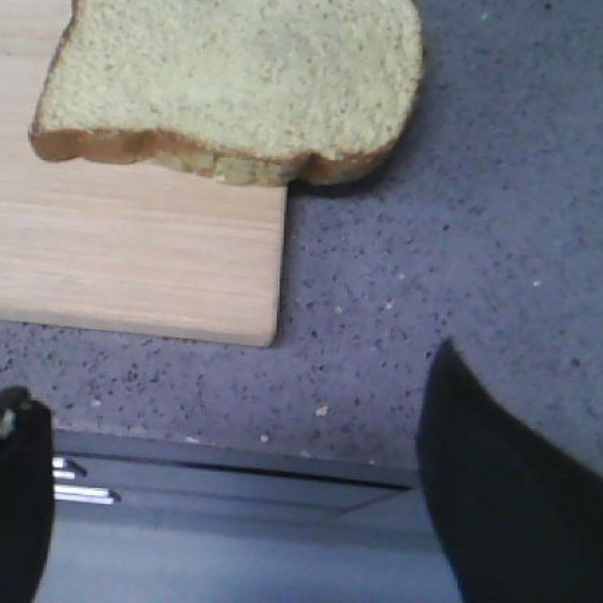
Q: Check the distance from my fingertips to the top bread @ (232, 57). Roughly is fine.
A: 19 centimetres
